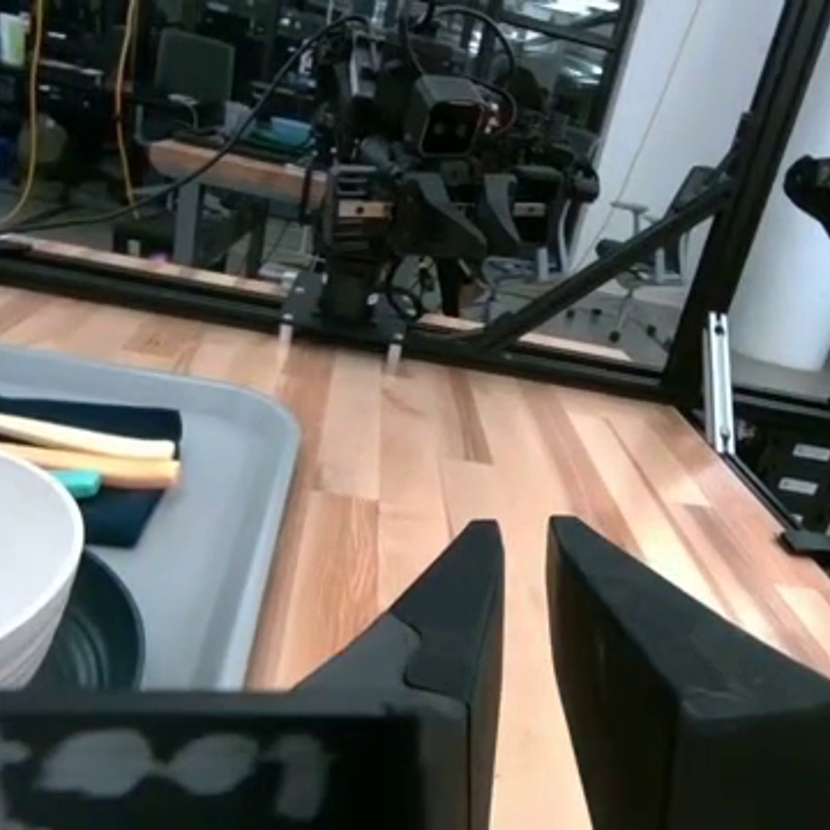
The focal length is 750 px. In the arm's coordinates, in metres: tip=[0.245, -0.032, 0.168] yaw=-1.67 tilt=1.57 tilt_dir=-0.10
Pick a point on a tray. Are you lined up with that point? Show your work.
Tray: at (194, 572)
Where the gripper would land if it went straight down: below the picture
Error right in the picture ≈ -0.109 m
Error up in the picture ≈ 0.227 m
Picture right, in the arm's axes = (cos(yaw), sin(yaw)) = (cos(-1.67), sin(-1.67)) = (-0.099, -0.995)
Picture up, in the arm's axes = (-sin(yaw), cos(yaw)) = (0.995, -0.099)
Move = error right × picture right + error up × picture up = -0.109 × (-0.099, -0.995) + 0.227 × (0.995, -0.099) = (0.237, 0.086) m
Goal = tip + move = (0.245, -0.032) + (0.237, 0.086) = (0.482, 0.054) m
Distance to move = √(0.237² + 0.086²) = 0.252 m
Lined up (within 0.02 m)? 0.252 ≥ 0.02, so no
